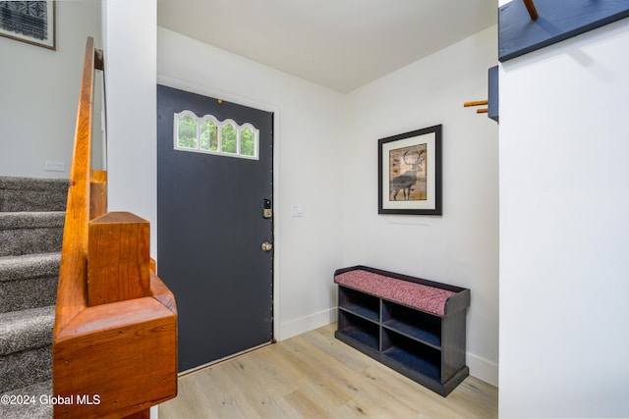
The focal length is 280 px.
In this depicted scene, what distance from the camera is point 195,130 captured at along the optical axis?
208cm

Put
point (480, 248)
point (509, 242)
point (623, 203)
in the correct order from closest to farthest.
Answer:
point (623, 203), point (509, 242), point (480, 248)

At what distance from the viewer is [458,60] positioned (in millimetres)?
2107

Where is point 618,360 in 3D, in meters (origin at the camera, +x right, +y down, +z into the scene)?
(0.76, 0.38, 0.70)

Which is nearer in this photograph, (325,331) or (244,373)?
(244,373)

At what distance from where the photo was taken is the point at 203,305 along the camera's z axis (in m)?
2.09

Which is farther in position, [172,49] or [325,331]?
[325,331]

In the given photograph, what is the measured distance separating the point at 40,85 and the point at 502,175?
3376mm

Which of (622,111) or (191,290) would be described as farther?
(191,290)

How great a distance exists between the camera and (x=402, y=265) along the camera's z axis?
97.1 inches

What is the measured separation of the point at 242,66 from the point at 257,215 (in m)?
1.26

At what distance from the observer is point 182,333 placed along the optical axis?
1.99 metres

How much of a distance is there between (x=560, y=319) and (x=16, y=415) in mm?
1580

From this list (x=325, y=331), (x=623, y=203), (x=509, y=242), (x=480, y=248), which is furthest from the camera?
(x=325, y=331)

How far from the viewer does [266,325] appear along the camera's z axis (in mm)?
2434

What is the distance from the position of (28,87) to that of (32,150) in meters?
0.51

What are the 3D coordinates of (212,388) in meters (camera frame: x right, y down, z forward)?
(-0.68, 1.19, 1.86)

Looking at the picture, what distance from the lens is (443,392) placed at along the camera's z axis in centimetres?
177

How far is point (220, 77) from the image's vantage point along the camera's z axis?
222 cm

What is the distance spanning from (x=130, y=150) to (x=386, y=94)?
222cm

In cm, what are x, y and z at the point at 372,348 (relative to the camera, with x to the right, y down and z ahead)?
(47, 112, 222)

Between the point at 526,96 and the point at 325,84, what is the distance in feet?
7.34

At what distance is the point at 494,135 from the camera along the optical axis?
1.92 m
